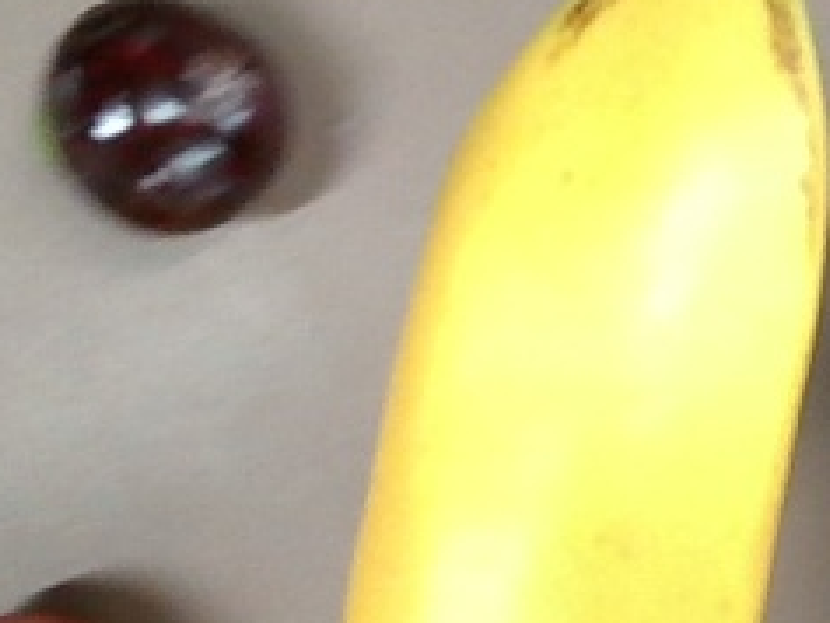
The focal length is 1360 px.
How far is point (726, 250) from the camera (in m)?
0.101
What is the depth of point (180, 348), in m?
0.383
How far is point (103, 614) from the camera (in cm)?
39.4
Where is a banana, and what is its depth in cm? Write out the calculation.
Location: (611, 330)
Edges: (362, 524), (770, 564)
Size in the image = √((770 - 362)² + (564 - 524)²) = 410 px
True size ≈ 3.3 cm
Distance = focal length · true size / size in the image = 1360 · 3.3 / 410 = 10.9 cm
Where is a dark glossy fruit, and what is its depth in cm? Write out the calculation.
Location: (166, 110)
Edges: (59, 44), (263, 180)
Size in the image = √((263 - 59)² + (180 - 44)²) = 245 px
True size ≈ 5.7 cm
Distance = focal length · true size / size in the image = 1360 · 5.7 / 245 = 31.6 cm
